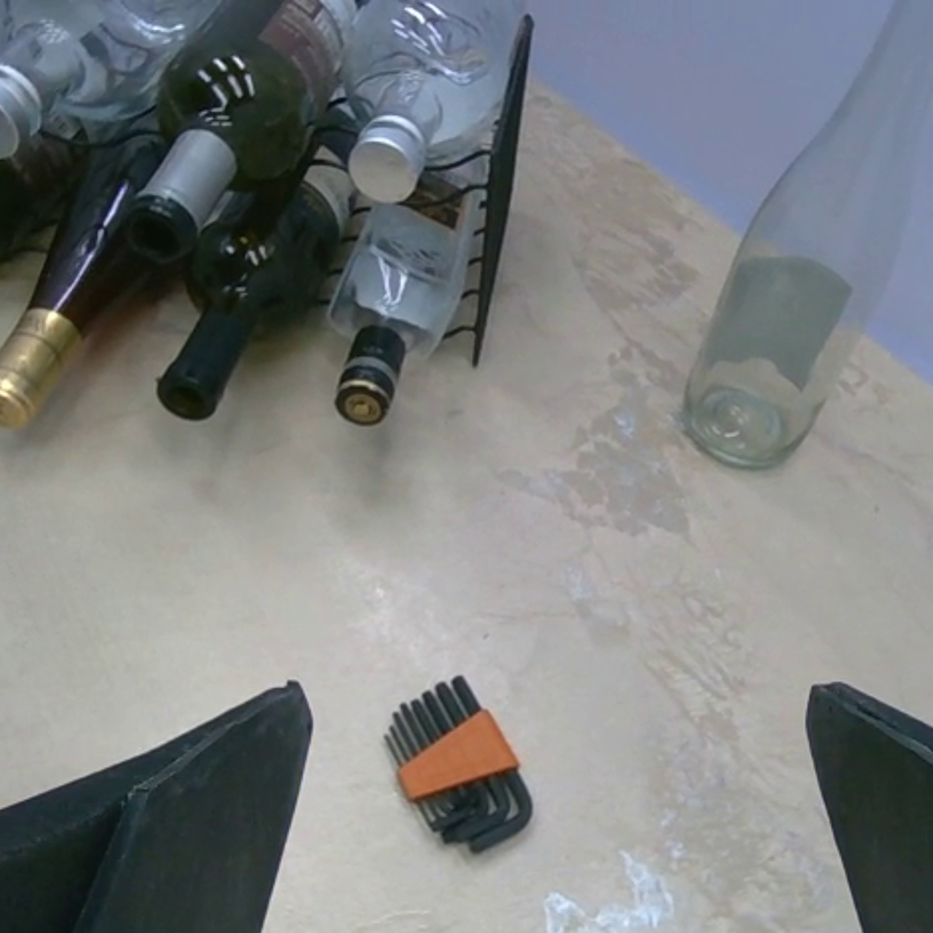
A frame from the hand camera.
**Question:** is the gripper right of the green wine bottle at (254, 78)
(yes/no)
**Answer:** Yes

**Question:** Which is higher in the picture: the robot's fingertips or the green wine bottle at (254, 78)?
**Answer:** The green wine bottle at (254, 78)

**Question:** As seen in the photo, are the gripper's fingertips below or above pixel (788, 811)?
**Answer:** Above

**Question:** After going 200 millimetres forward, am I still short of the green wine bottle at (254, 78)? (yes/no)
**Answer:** Yes

